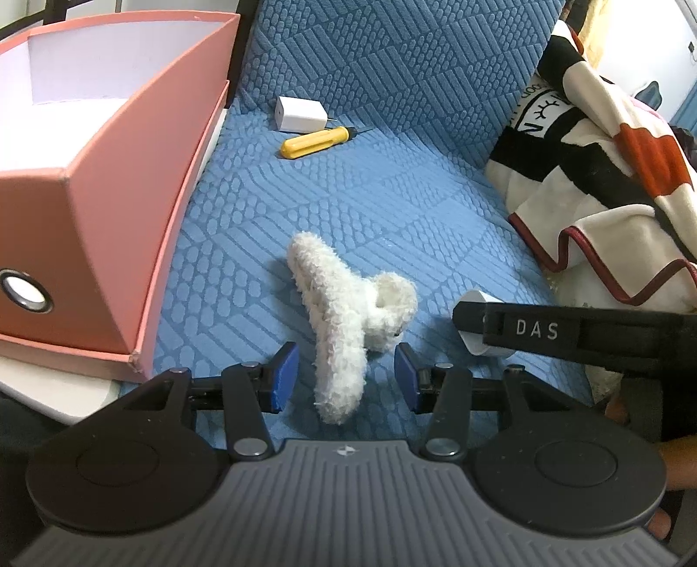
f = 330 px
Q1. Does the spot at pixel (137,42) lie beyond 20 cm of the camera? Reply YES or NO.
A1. YES

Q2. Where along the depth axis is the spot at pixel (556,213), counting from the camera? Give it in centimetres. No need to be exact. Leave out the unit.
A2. 31

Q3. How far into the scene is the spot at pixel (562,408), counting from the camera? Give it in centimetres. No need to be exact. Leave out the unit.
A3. 7

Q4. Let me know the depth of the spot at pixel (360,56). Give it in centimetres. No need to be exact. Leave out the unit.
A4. 33

